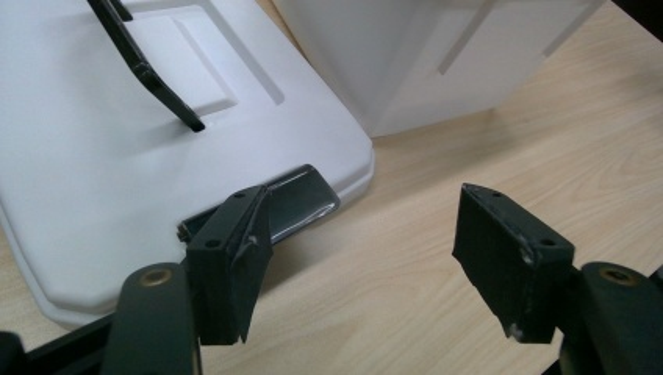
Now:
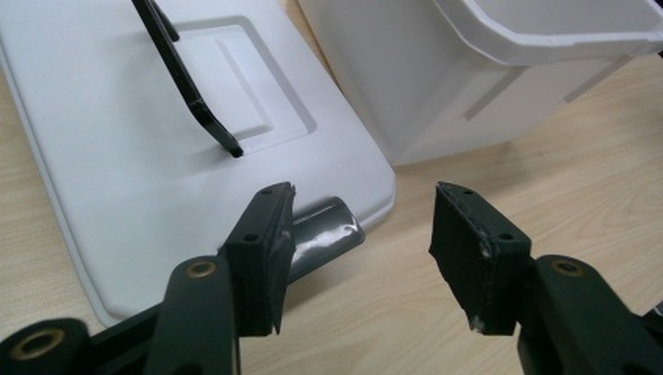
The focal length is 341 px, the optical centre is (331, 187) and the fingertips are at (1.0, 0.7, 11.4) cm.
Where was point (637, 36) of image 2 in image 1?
out of view
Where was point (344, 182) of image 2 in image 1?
[318, 151]
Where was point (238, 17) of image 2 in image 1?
out of view
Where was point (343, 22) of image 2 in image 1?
out of view
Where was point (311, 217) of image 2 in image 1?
[282, 187]
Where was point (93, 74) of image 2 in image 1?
[33, 55]
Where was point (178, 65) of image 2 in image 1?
[124, 37]
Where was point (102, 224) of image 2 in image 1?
[45, 207]
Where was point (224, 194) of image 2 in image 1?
[184, 169]
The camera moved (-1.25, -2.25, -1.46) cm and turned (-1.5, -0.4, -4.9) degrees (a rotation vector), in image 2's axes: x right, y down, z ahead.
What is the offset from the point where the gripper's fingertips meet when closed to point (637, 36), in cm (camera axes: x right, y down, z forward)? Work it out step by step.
Same point in image 1: out of view, so can't triangulate
Estimated depth: about 17.6 cm
Right of the camera: about 15.9 cm
Down from the camera: about -7.9 cm
From the fingertips = (right, down, depth) - fingertips = (15.9, -7.9, 17.6) - (1.0, 0.7, 11.4) = (14.9, -8.6, 6.2) cm
Is that point where the fingertips would close? no
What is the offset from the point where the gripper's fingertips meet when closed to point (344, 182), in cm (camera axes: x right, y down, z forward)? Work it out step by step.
Same point in image 1: (318, 151)
Lens distortion: small
Without the rotation = (318, 151) rotated by (1.5, 0.4, 4.9) degrees = (324, 141)
Parallax in y = 141 - 182 = -41 px
Pixels from centre = 141 - 187 = -46 px
Depth = (focal length * move down - pixels from centre * move ahead) / parallax = (341 * (-2.25) - (-46) * (-1.46)) / (-41) = (-767.25 - 67.16) / (-41) = -834.41 / (-41) = 20.4 cm
Right of the camera = (x - centre x) * depth / focal length = (344 - 331) * 20.4 / 341 = 0.8 cm
Down from the camera = (y - centre y) * depth / focal length = (182 - 187) * 20.4 / 341 = -0.3 cm
From the fingertips = (right, down, depth) - fingertips = (0.8, -0.3, 20.4) - (1.0, 0.7, 11.4) = (-0.2, -1.0, 9.0) cm
Is that point where the fingertips would close? no
